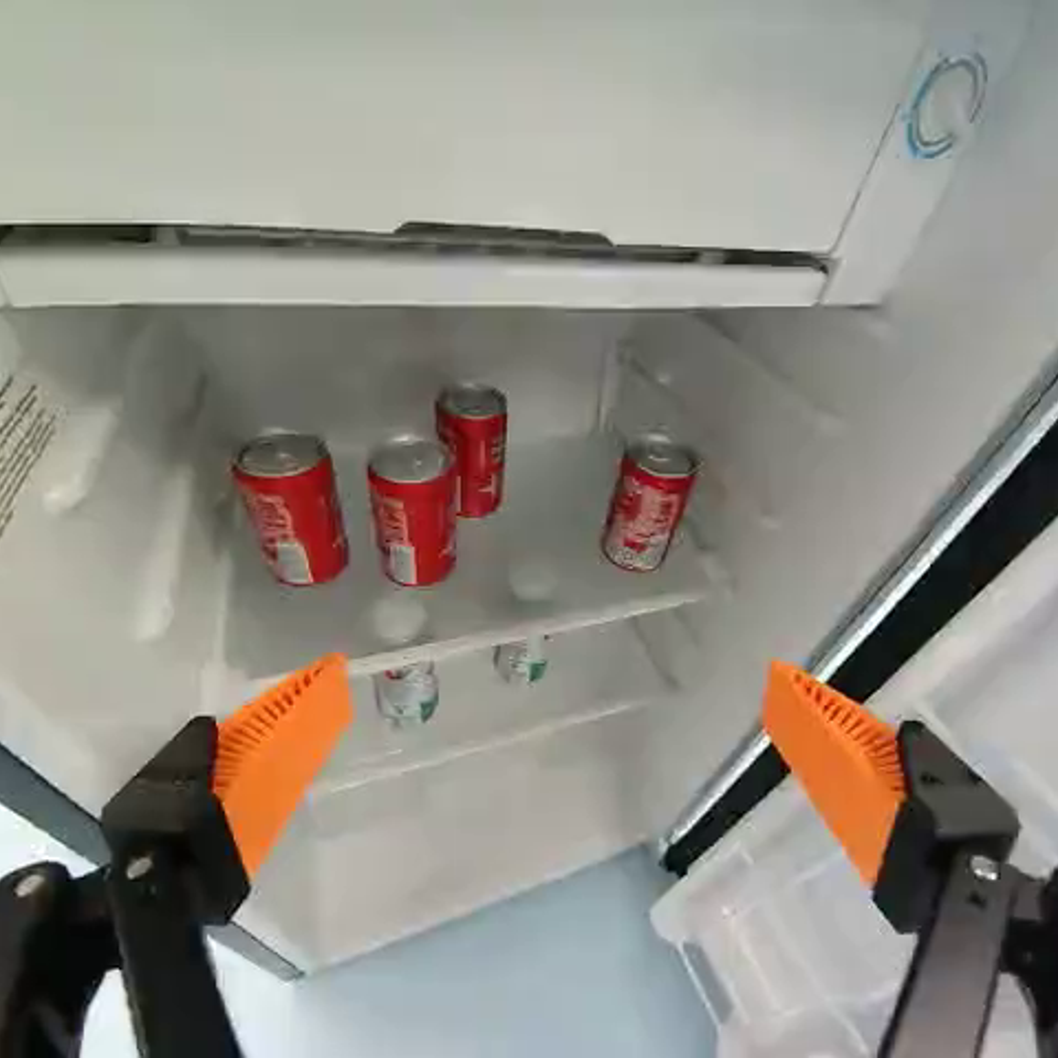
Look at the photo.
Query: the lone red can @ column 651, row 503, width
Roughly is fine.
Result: Roughly 5 centimeters.
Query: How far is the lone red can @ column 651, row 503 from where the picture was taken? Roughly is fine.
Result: Approximately 39 centimeters.
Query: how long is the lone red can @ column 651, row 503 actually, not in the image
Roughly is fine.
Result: Looks like 11 centimeters.
